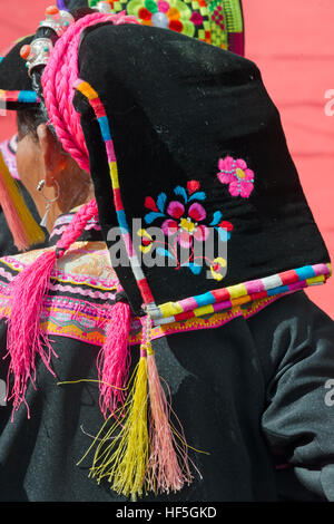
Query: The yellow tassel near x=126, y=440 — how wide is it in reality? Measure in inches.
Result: 2.2 in wide.
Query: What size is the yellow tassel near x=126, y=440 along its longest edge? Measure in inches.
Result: I'd say 6.2 in.
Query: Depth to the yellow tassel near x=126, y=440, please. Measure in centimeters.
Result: It's 97.7 cm away.
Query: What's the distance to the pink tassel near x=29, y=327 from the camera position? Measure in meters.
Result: Estimated at 0.980 m.
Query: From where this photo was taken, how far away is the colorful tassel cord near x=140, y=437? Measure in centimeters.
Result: I'd say 96.4 cm.
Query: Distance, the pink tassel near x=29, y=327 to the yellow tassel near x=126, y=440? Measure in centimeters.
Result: Somewhere around 16.1 cm.
